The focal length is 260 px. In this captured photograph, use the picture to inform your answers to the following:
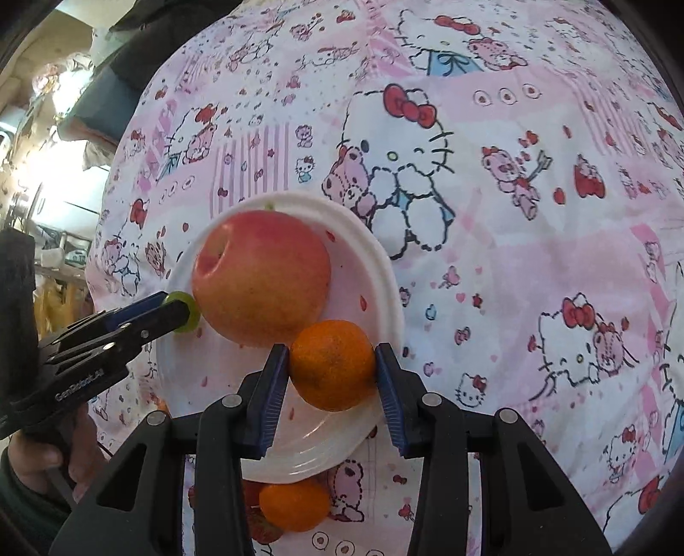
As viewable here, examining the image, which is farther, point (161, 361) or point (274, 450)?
point (161, 361)

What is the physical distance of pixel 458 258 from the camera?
0.429ft

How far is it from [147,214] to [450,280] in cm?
31.6

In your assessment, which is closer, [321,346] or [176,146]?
[321,346]

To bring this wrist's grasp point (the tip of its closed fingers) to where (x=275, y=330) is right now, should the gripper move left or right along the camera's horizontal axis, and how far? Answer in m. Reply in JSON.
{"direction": "left", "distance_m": 0.030}

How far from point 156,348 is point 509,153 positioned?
30.2 cm

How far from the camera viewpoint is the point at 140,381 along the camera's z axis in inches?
8.47

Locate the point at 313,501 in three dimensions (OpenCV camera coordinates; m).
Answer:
(-0.011, 0.126, 0.114)

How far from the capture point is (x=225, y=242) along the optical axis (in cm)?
12.8

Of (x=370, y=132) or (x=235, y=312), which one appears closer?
(x=235, y=312)

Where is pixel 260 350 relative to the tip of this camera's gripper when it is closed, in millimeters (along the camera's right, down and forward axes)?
(-51, 10, 50)

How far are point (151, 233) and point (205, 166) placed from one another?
94 millimetres

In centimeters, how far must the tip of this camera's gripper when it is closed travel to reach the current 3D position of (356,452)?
6.2

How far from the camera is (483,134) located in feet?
0.42

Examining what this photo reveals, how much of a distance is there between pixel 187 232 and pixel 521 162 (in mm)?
269

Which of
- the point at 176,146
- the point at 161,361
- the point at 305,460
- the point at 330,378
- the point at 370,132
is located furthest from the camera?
the point at 176,146

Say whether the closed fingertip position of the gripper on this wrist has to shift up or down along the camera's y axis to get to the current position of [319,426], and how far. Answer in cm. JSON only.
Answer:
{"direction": "down", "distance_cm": 4.9}

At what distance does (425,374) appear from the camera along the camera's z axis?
0.13m

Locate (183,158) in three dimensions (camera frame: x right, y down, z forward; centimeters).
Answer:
(-17.3, -14.7, 24.7)

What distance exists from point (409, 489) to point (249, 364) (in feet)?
0.45

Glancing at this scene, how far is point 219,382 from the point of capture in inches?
7.23

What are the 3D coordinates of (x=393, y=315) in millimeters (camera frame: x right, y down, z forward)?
(31, 16, 129)

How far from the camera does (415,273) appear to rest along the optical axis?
142 millimetres

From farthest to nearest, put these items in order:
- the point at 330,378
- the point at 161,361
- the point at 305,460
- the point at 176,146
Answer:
the point at 176,146
the point at 161,361
the point at 305,460
the point at 330,378

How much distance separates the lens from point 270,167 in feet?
0.66

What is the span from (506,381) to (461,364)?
0.090 ft

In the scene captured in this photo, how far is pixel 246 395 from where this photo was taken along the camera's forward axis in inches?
3.16
